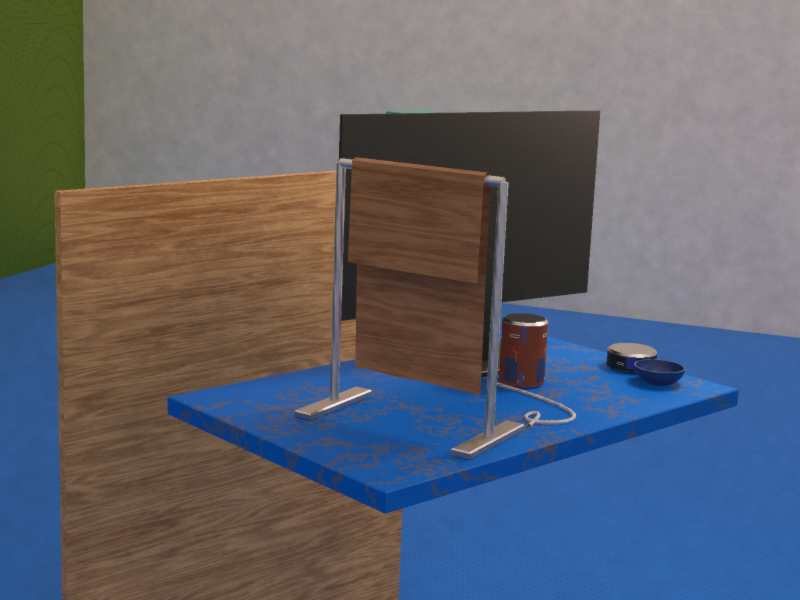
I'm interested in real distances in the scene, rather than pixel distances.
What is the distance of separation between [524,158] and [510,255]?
16.8 centimetres

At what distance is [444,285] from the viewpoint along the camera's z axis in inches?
73.61

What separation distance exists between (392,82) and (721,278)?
65.57 inches

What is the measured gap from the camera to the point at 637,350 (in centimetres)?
226.2

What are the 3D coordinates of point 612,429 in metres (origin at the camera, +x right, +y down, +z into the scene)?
(0.316, 0.192, 1.963)

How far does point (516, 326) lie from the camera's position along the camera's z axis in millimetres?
2108

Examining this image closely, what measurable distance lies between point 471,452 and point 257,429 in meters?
0.314

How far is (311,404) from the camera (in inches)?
77.37

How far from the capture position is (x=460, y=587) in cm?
300.2

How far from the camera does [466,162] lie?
7.149 feet

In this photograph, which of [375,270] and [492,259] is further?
[492,259]

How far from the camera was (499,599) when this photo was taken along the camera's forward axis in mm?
2949

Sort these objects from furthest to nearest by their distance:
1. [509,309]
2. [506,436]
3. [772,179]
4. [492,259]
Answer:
[509,309] > [772,179] > [492,259] > [506,436]

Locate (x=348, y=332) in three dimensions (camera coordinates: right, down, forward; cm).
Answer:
(-10.4, 6.5, 266.0)

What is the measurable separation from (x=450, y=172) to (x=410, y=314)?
0.226m

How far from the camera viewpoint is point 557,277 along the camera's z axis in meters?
2.343

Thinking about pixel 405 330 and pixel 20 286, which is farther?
pixel 20 286
